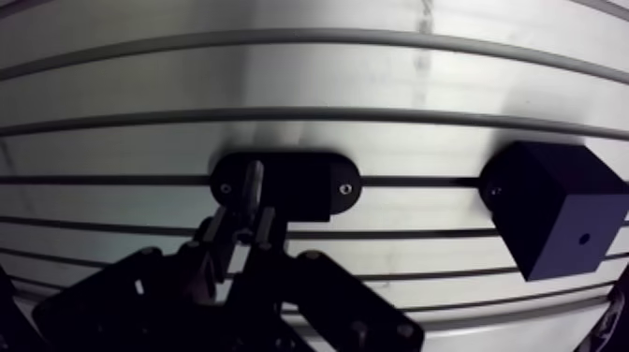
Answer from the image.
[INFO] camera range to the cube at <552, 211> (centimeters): 18
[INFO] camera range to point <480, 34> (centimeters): 19
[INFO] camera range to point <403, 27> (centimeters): 19
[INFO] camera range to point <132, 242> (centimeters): 29
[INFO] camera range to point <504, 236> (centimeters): 24
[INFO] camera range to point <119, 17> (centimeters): 18
